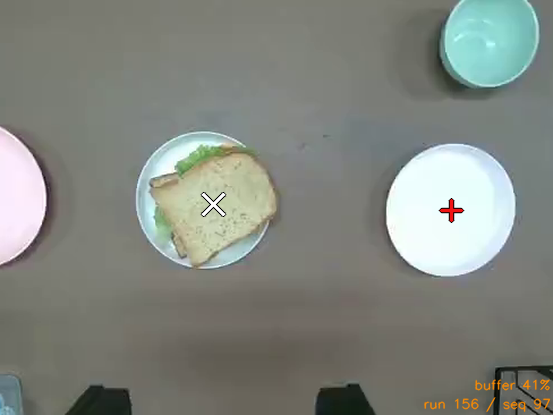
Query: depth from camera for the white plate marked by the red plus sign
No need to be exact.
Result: 621mm
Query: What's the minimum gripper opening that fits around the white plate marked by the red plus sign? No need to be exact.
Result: 184mm
